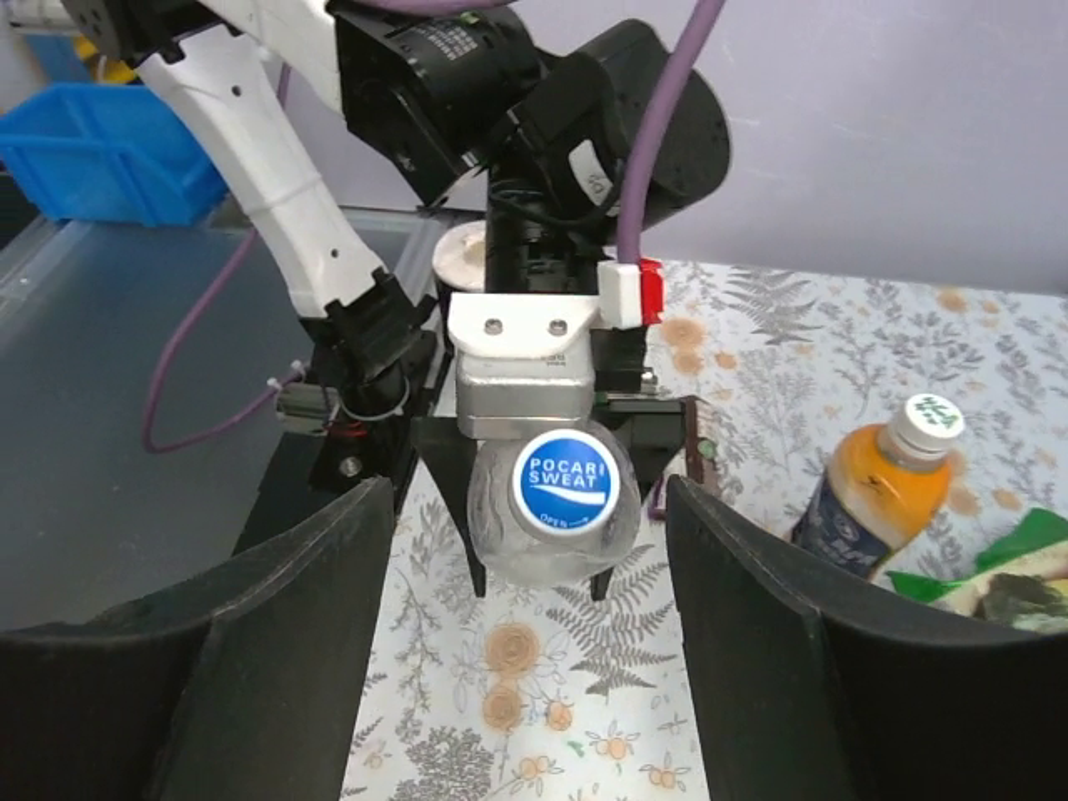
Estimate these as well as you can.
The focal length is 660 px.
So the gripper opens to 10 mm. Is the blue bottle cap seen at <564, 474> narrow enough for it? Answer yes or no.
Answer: no
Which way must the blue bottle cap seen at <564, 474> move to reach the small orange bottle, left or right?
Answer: right
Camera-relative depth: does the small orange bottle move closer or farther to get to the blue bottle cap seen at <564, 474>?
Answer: closer
